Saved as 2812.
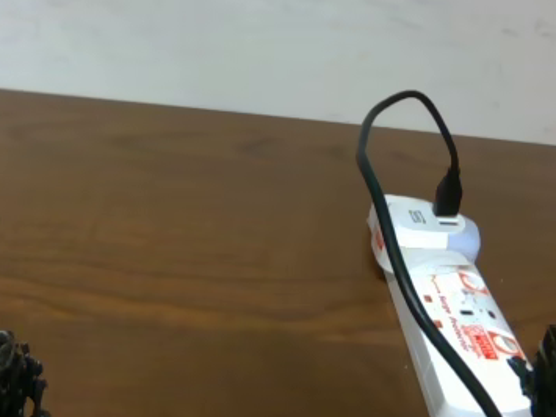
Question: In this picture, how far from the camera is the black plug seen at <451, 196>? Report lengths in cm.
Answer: approx. 34.5cm

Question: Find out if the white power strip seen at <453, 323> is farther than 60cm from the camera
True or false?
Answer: false

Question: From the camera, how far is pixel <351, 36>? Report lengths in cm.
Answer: approx. 55.7cm

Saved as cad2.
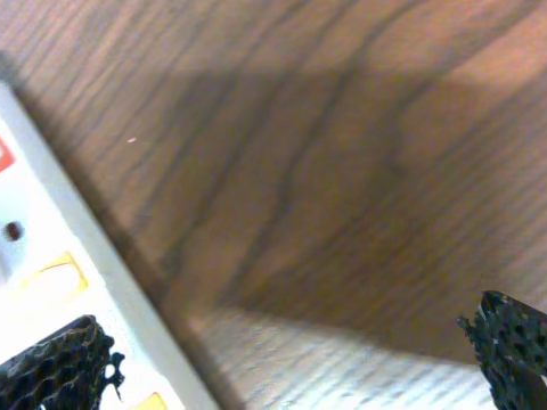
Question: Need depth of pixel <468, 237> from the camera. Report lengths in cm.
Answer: approx. 10.9cm

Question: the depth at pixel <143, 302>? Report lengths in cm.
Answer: approx. 13.0cm

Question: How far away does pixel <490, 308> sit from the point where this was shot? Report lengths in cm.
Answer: approx. 8.8cm

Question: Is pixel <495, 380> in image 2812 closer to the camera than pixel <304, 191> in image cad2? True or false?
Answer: false

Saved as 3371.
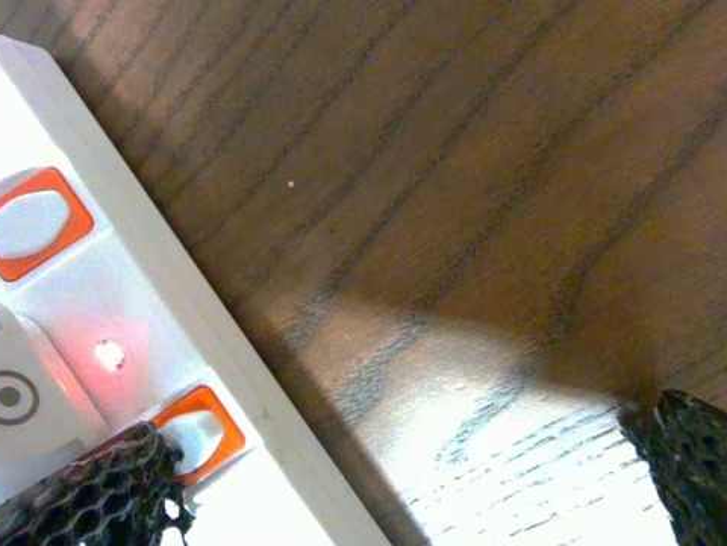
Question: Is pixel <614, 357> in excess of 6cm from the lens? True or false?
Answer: true

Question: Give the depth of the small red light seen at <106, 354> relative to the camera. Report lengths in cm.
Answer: approx. 10.1cm

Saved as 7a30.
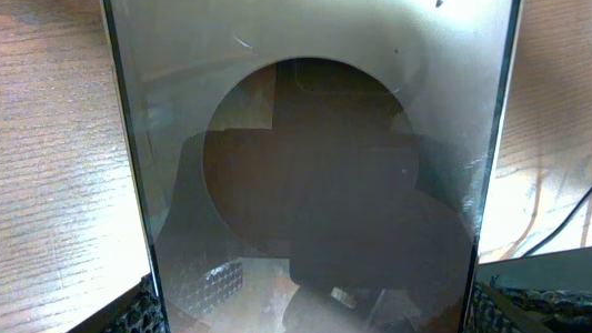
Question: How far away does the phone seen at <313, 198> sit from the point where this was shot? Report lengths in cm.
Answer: approx. 7.8cm

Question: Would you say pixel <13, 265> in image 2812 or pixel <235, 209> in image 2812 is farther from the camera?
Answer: pixel <235, 209> in image 2812

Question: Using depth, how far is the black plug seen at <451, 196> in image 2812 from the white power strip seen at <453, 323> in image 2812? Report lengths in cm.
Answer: approx. 8.9cm

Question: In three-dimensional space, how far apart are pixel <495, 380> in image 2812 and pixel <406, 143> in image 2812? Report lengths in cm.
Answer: approx. 34.0cm

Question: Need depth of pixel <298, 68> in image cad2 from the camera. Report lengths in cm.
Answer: approx. 12.5cm

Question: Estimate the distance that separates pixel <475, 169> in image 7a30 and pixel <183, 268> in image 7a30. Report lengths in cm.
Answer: approx. 6.8cm

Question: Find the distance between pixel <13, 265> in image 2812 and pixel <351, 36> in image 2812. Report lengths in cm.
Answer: approx. 40.8cm

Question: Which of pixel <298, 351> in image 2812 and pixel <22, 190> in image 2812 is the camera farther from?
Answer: pixel <22, 190> in image 2812

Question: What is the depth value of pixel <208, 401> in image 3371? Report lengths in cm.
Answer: approx. 10.1cm

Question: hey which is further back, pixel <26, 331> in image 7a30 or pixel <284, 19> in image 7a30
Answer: pixel <26, 331> in image 7a30

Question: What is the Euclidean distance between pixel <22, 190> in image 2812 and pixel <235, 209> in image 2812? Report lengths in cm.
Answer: approx. 17.7cm

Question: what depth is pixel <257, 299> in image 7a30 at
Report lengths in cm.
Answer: approx. 9.0cm

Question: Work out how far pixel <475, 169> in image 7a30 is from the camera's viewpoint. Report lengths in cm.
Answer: approx. 7.2cm

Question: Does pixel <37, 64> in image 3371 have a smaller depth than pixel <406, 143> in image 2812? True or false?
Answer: true

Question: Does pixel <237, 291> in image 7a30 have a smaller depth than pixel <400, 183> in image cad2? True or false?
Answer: true

